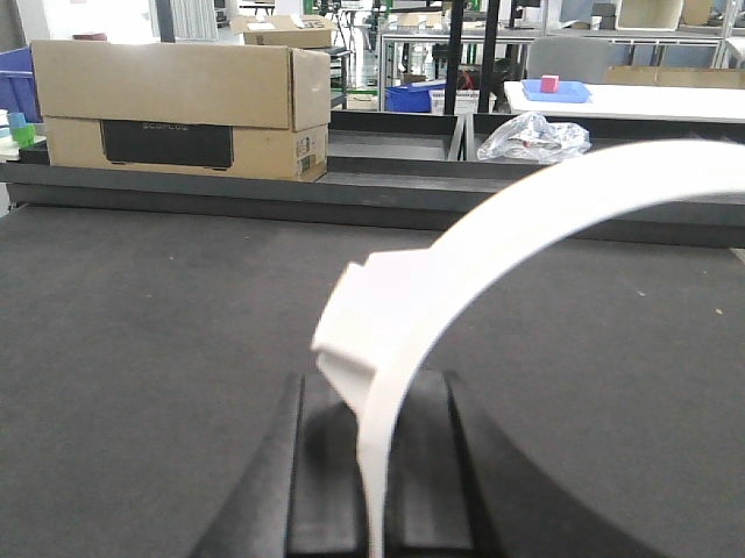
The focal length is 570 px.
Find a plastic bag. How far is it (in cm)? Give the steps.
Pixel: (526, 136)
Edges: (491, 135), (588, 140)
Apparent size = sqrt((588 - 491)^2 + (140 - 135)^2) = 97 px
True size ≈ 26.6 cm
Depth = focal length * true size / apparent size = 570 * 26.6 / 97 = 156.3 cm
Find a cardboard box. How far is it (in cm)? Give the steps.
Pixel: (164, 107)
Edges: (176, 171), (182, 43)
Apparent size = sqrt((182 - 176)^2 + (171 - 43)^2) = 128 px
True size ≈ 22.0 cm
Depth = focal length * true size / apparent size = 570 * 22.0 / 128 = 98.0 cm
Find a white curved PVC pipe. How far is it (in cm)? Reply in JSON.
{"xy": [391, 305], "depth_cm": 9.4}
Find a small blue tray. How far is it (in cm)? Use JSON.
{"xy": [573, 92], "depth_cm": 215.9}
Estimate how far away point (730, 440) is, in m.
0.557
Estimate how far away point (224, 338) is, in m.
0.707
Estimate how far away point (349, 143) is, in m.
1.743
